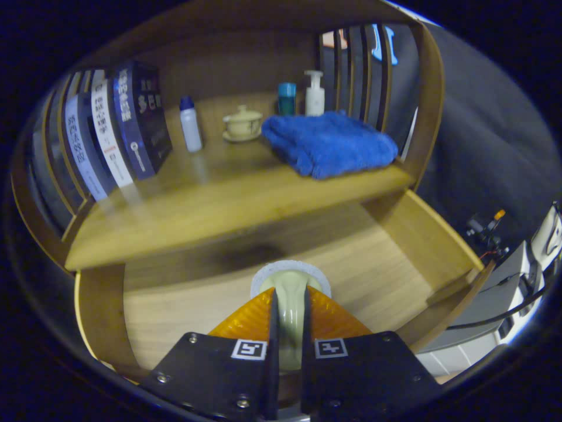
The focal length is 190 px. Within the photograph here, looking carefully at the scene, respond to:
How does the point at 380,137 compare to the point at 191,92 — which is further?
the point at 191,92

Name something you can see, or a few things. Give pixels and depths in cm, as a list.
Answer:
- countertop [217, 199]: 21.3 cm
- open drawer [195, 293]: 22.7 cm
- pale cream cup [291, 293]: 13.3 cm

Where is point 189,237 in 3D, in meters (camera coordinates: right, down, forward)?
(-0.088, 0.028, 0.169)

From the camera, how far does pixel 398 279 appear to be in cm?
22.7

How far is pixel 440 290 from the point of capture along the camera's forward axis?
0.181 m

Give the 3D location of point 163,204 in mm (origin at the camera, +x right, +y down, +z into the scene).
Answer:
(-151, -11, 213)

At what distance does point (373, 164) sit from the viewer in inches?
9.47

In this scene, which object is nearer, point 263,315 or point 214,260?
point 263,315

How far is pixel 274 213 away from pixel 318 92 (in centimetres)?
34.8

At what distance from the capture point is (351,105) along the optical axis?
0.315 m

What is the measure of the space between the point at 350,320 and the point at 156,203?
10.07 inches

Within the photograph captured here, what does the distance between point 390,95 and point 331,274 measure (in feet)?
1.134

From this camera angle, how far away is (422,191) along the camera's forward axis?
98.5cm

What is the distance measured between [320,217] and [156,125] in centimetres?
38.7

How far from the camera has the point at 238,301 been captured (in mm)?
220

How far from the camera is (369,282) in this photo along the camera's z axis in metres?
0.230

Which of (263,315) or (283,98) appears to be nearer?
(263,315)

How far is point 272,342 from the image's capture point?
68 mm
